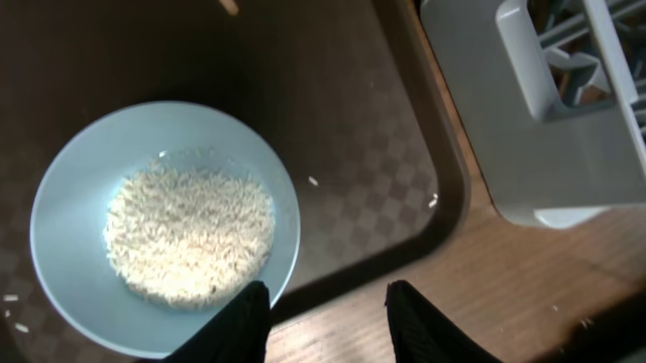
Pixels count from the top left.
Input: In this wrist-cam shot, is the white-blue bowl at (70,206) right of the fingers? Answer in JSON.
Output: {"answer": false}
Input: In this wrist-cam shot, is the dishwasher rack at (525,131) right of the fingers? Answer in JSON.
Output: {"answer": true}
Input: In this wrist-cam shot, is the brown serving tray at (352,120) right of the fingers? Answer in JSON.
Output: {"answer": true}
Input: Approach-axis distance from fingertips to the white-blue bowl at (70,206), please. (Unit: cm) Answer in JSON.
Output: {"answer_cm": 7}
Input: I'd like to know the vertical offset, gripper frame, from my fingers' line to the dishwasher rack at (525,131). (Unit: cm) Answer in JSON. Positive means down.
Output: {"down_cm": -2}
